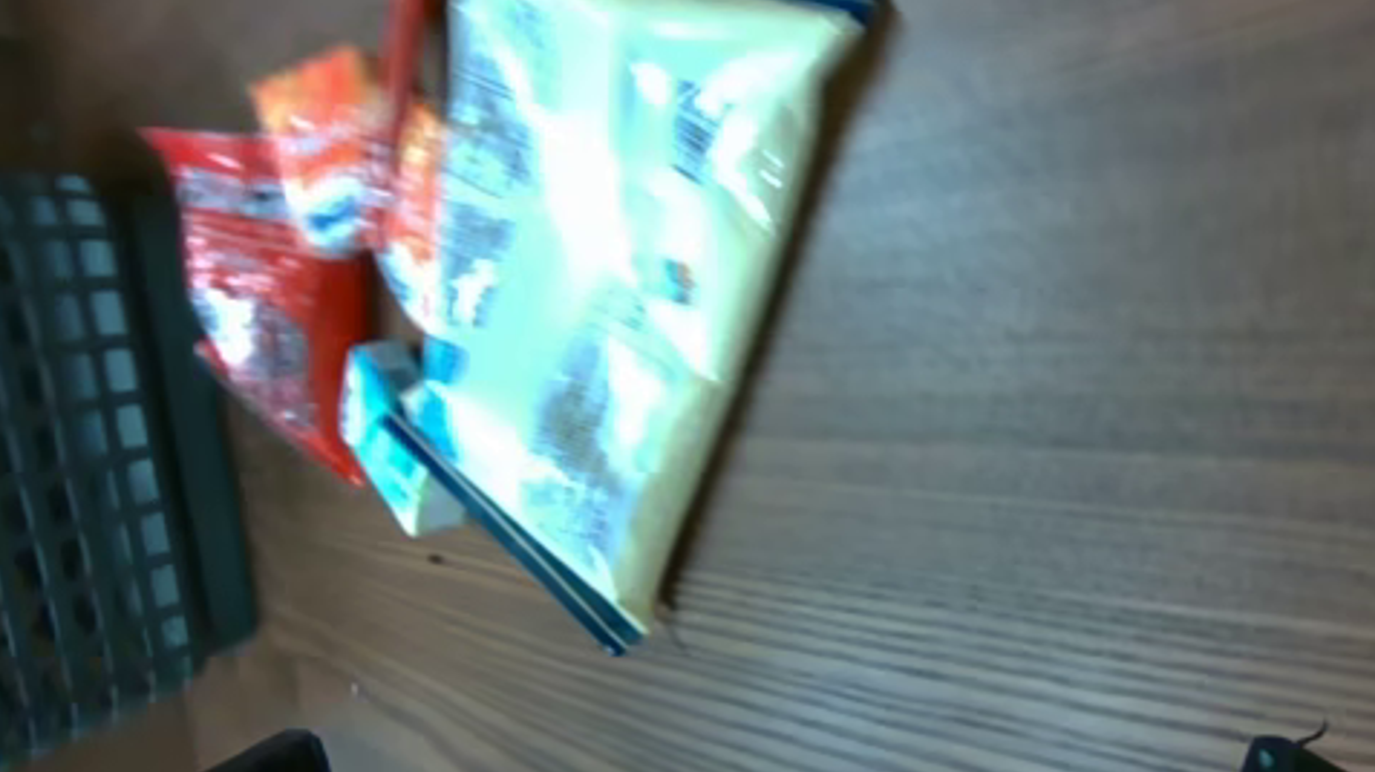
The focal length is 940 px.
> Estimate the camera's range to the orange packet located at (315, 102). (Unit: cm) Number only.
37.4
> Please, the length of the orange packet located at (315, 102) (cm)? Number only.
7.6
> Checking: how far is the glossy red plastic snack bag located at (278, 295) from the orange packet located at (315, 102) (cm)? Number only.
9.2
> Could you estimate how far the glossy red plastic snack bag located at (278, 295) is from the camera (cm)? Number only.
41.7
